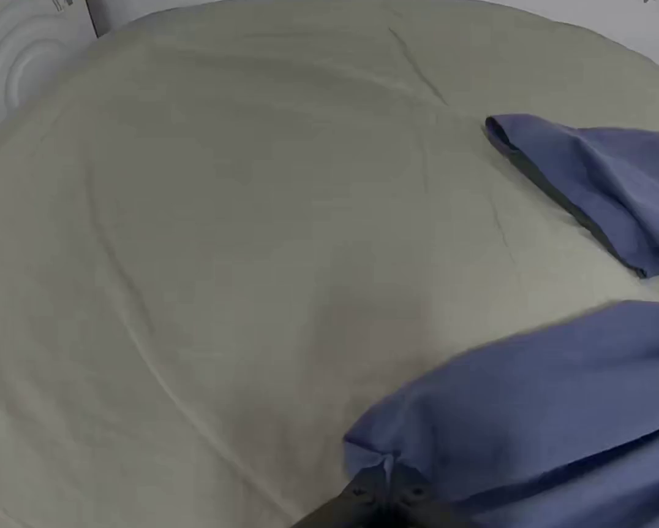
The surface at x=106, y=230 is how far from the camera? approximately 19.8 cm
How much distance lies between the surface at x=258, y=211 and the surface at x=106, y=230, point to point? approximately 10.6 cm
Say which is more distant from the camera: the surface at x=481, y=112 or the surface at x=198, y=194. the surface at x=481, y=112
